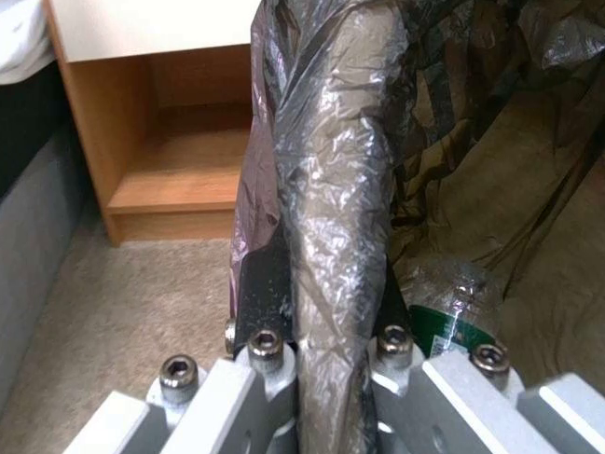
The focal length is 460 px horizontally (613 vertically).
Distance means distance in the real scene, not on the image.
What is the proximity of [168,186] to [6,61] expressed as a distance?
0.293 metres

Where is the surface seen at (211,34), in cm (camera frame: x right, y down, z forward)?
(-12.5, -19.7, 60.8)

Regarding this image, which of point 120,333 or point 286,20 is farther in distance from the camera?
point 120,333

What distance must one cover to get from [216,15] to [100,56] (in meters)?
0.185

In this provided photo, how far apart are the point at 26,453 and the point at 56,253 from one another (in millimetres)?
273

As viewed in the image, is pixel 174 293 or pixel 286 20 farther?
pixel 174 293

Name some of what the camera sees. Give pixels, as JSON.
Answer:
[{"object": "green-labelled plastic bottle", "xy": [452, 309]}]

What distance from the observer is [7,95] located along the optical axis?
58.9 cm

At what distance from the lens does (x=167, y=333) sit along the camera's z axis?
2.201 ft

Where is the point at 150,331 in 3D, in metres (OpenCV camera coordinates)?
(-0.228, 0.117, 0.676)

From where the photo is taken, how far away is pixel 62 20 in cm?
60.9

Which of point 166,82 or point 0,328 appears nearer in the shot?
point 0,328

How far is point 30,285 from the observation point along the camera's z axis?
2.202 feet

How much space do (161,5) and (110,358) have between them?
38.0 centimetres

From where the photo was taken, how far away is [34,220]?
0.678 metres

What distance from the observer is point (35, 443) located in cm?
56.7

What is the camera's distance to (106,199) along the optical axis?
0.763 m

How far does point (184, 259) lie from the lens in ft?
2.514
